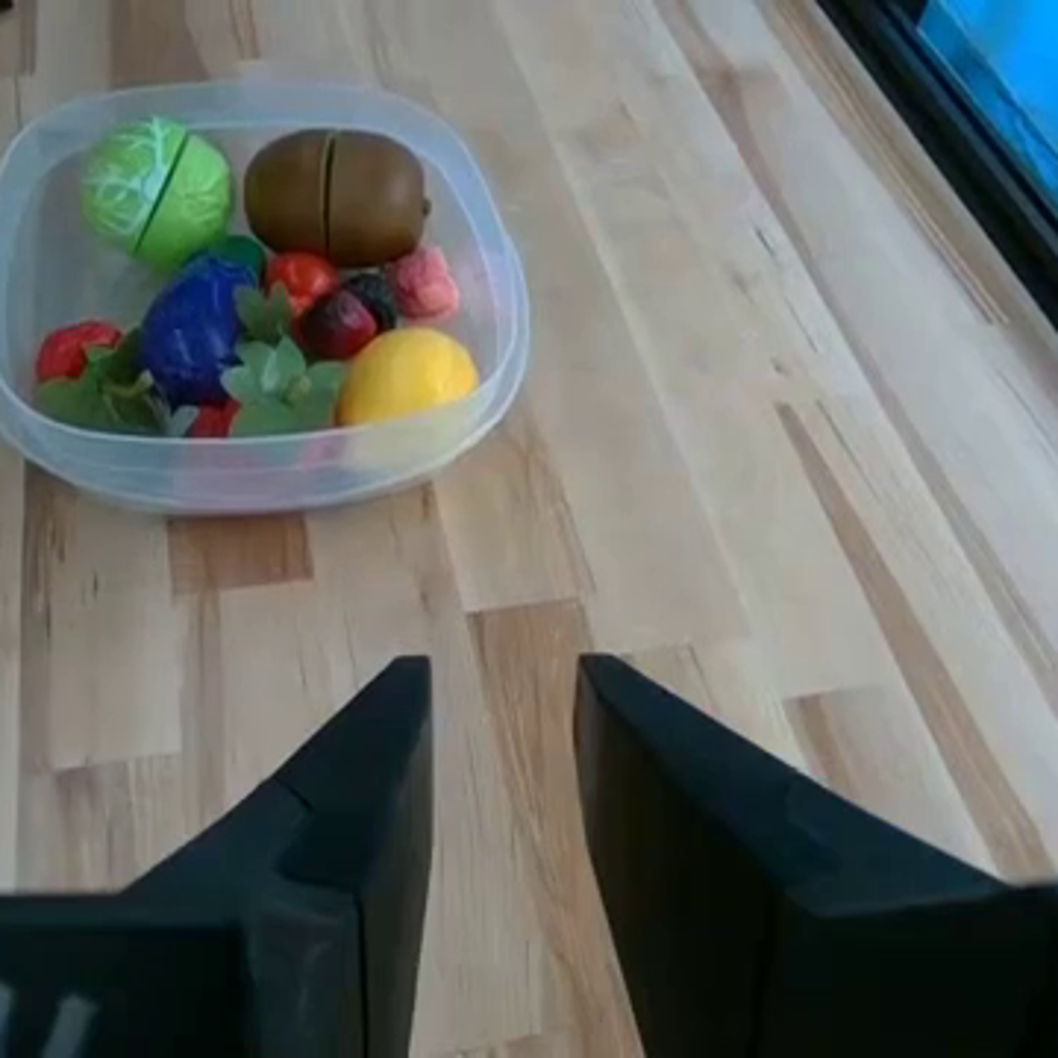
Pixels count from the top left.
Query: how wide is the green cabbage, more than 1 inch? Write 1 for yes and 0 for no.
Result: 1
Query: Edge to edge, how wide is the brown kiwi?
Result: approx. 2.5 inches
Query: Could you tell me the width of the yellow lemon?
Result: approx. 1.6 inches
Query: Using depth, how far is the brown kiwi @ x=336, y=189 from the green cabbage @ x=151, y=183?
Result: approx. 2.4 inches
